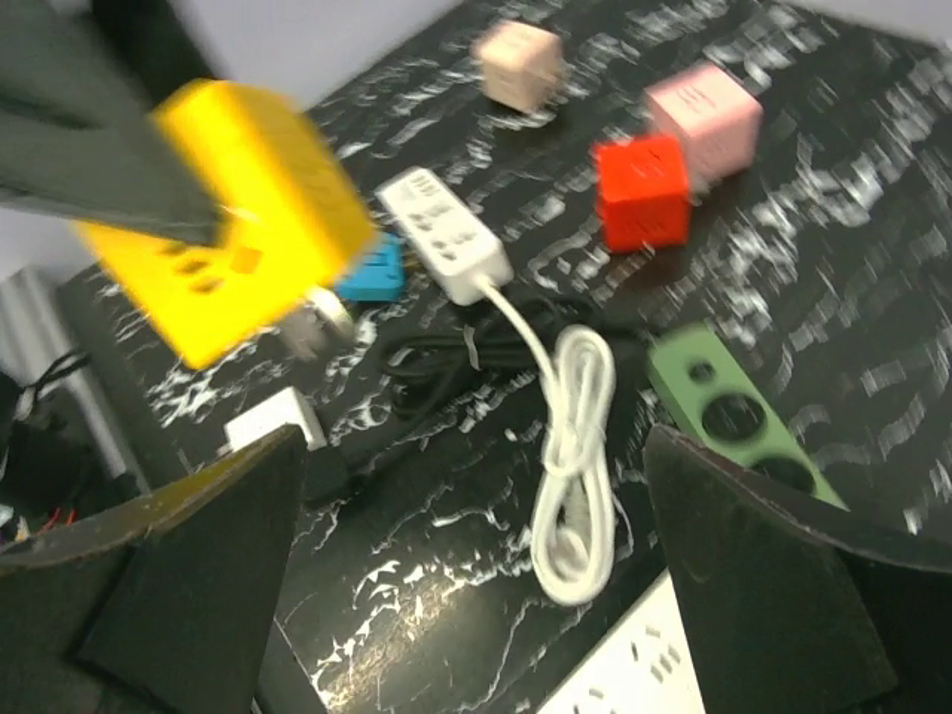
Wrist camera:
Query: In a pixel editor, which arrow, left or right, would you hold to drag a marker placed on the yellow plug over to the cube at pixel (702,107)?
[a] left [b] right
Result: b
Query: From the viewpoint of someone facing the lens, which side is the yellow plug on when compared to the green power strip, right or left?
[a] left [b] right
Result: b
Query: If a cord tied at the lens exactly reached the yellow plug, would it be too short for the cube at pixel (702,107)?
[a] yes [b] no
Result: a
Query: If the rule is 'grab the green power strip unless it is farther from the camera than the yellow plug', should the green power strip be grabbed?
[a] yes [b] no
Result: b
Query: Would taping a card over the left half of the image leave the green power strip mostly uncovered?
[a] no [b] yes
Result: b
